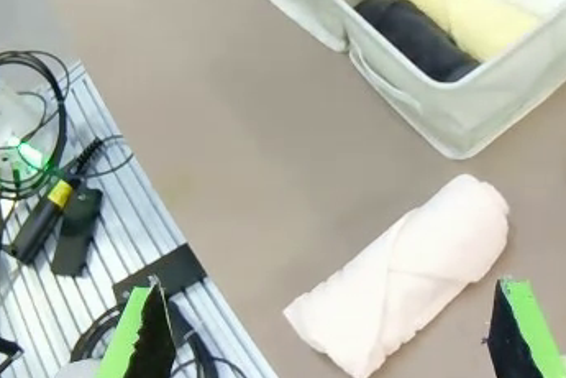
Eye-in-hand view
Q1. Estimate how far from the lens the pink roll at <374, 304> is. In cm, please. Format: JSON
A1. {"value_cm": 50.8}

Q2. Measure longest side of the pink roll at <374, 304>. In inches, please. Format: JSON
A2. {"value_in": 8.7}

